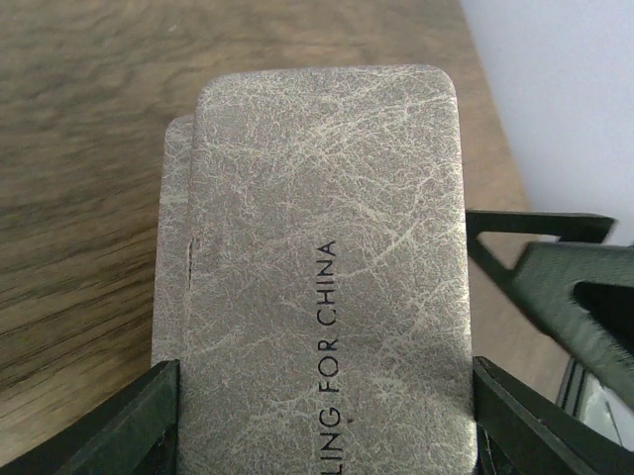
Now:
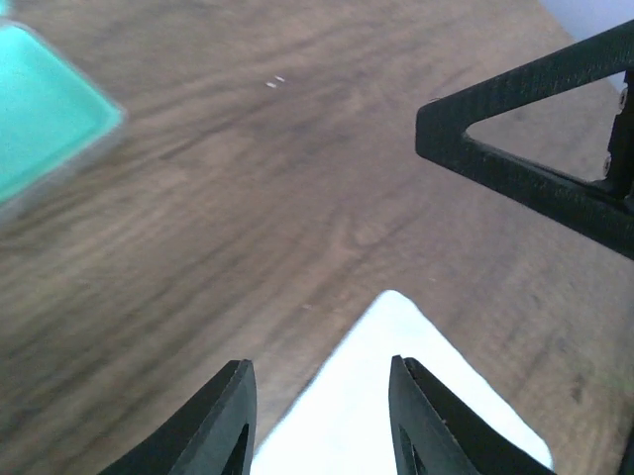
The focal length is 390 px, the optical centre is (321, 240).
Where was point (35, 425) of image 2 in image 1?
out of view
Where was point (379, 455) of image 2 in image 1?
out of view
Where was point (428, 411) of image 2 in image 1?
on the gripper
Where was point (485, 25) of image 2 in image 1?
[482, 171]
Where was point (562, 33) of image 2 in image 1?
[520, 190]
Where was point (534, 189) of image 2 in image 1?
moved
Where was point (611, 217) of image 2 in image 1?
moved
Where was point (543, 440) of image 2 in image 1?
out of view
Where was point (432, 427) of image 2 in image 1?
on the gripper
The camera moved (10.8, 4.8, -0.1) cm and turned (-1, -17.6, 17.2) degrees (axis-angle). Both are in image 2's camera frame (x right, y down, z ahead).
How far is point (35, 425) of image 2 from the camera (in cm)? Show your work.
Match in image 1: out of view, so can't triangulate
Depth by eye: about 13.9 cm
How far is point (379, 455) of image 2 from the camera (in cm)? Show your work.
Match in image 1: out of view, so can't triangulate
Depth by eye: about 18.1 cm
